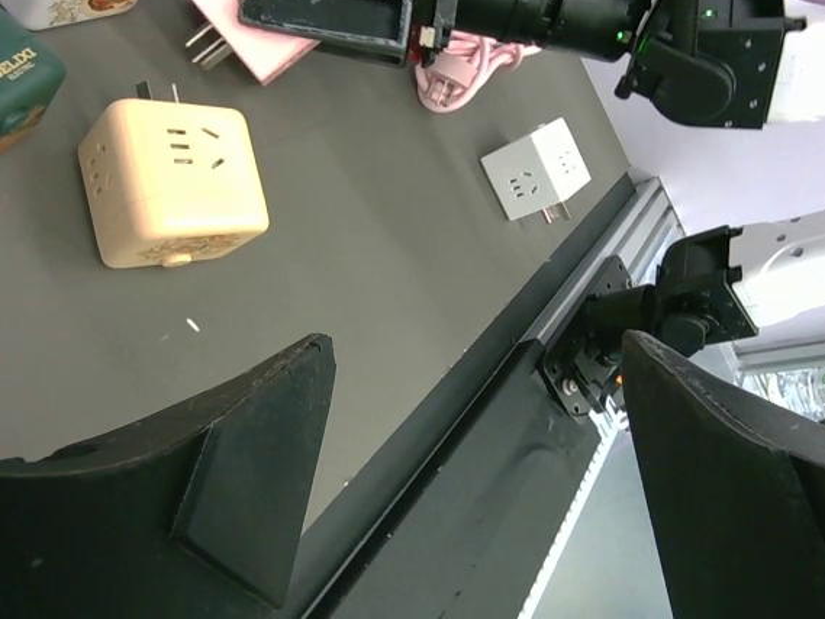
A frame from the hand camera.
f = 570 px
Along the direction of approach, how far does the dark green cube lie ahead of the tips?
[A] 6.5 inches
[B] 3.9 inches
[C] 1.4 inches
[D] 2.3 inches
B

How far sideways must you move the gripper to be aligned with the dark green cube?
[A] left by 6.2 inches
[B] right by 6.2 inches
A

